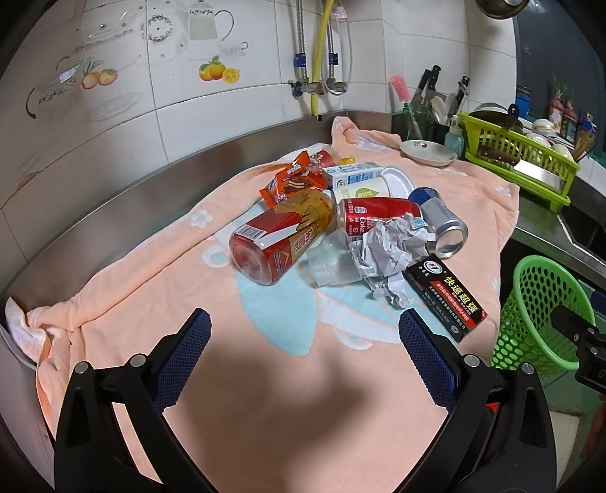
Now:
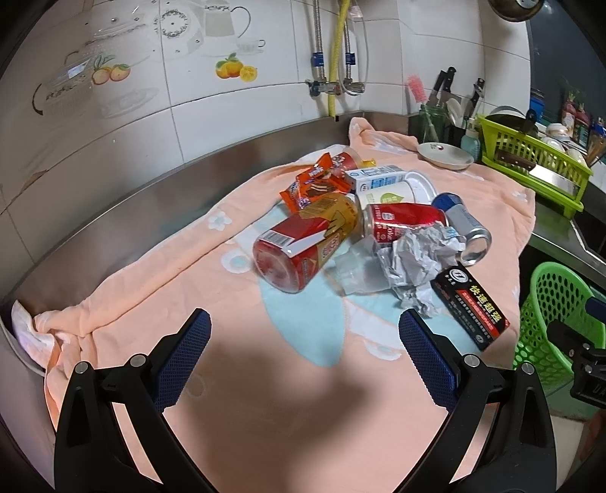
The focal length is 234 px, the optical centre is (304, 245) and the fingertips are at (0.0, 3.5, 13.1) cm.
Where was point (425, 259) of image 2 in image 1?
[394, 249]
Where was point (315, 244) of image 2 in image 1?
[287, 236]
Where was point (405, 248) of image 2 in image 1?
[374, 240]
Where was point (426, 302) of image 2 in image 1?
[398, 293]
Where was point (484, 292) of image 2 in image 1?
[459, 283]
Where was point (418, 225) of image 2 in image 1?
[390, 218]
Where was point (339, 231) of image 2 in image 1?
[312, 225]
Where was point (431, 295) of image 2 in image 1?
[403, 286]
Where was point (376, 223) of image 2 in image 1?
[348, 216]
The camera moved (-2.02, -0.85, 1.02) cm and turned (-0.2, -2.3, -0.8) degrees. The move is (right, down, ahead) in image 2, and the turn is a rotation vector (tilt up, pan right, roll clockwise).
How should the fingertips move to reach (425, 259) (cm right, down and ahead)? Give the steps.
Match in image 1: (394, 249)
Lens distortion: too large to triangulate
Estimated depth ≈ 20.7 cm
Right of the camera ≈ 11.9 cm
Down from the camera ≈ 1.4 cm
Offset = (right, down, depth) − fingertips = (11.9, 1.4, 20.7) − (0.0, 3.5, 13.1) = (11.9, -2.1, 7.6) cm
Between the fingers? no
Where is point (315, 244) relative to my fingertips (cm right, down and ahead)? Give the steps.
Match in image 1: (287, 236)
Lens distortion: small
Without the rotation = (287, 236) rotated by (0.2, 2.3, 0.8) degrees = (297, 235)
Parallax in x = 297 − 315 = -18 px
Pixels from centre = 297 − 304 = -7 px
Depth = (focal length × move right − pixels from centre × move ahead) / parallax = (234 × (-2.02) − (-7) × 1.02) / (-18) = (-472.68 − (-7.14)) / (-18) = -465.54 / (-18) = 25.9 cm
Right of the camera = (x − centre x) × depth / focal length = (315 − 304) × 25.9 / 234 = 1.2 cm
Down from the camera = (y − centre y) × depth / focal length = (244 − 245) × 25.9 / 234 = -0.1 cm
Offset = (right, down, depth) − fingertips = (1.2, -0.1, 25.9) − (0.0, 3.5, 13.1) = (1.2, -3.6, 12.8) cm
Between the fingers? no
